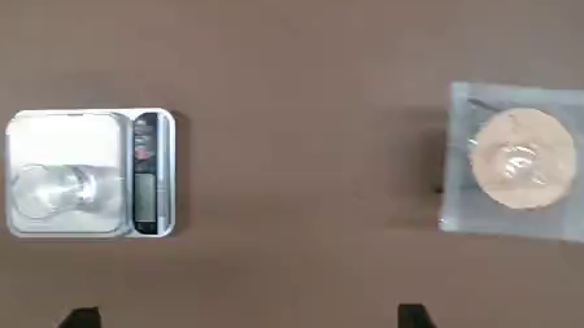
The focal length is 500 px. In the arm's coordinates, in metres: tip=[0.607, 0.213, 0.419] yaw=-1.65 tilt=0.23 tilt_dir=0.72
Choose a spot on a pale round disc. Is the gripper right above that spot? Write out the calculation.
Pale round disc: at (523, 156)
Spot straight below the gripper: (336, 196)
Offset right in the image ≈ 0.160 m
Offset up in the image ≈ 0.045 m
Image right, in the arm's axes = (cos(yaw), sin(yaw)) = (cos(-1.65), sin(-1.65)) = (-0.079, -0.997)
Image up, in the arm's axes = (-sin(yaw), cos(yaw)) = (0.997, -0.079)
Move = offset right × image right + offset up × image up = 0.160 × (-0.079, -0.997) + 0.045 × (0.997, -0.079) = (0.032, -0.163) m
Target = tip + move = (0.607, 0.213) + (0.032, -0.163) = (0.639, 0.050) m
Length of the move = √(0.032² + (-0.163)²) = 0.166 m
Lined up (within 0.02 m)? 0.166 ≥ 0.02, so no
